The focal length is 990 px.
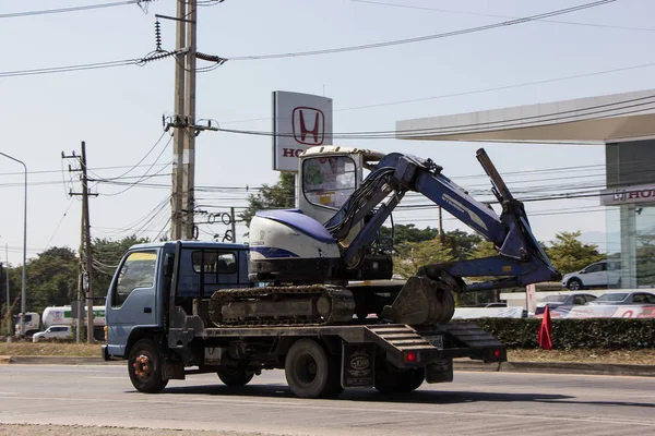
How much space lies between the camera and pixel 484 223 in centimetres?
1417

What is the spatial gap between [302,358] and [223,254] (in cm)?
337

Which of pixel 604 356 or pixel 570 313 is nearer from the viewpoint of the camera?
pixel 604 356

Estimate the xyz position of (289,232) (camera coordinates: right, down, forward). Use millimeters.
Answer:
(-585, 229, 15344)

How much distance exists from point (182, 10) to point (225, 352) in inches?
767

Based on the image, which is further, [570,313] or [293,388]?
[570,313]

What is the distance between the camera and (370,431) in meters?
10.4

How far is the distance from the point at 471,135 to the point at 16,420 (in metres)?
37.7

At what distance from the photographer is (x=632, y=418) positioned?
1112 cm

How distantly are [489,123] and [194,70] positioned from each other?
1803 centimetres

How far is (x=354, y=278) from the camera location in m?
15.9

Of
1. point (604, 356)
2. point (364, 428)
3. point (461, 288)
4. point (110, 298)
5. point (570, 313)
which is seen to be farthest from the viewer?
point (570, 313)

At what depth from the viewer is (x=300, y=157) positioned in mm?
16344

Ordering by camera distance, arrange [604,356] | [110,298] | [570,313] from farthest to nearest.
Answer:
[570,313]
[604,356]
[110,298]

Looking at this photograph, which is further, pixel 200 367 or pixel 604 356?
pixel 604 356

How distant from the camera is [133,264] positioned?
1727cm

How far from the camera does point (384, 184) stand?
15.3 meters

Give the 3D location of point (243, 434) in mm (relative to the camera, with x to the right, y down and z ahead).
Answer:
(-860, 2232, 10172)

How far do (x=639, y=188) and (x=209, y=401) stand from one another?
119 ft

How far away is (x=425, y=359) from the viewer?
44.6ft

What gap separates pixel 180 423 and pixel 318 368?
306 centimetres

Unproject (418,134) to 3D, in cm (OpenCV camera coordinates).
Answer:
(442, -405, 4784)

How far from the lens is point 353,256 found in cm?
1552
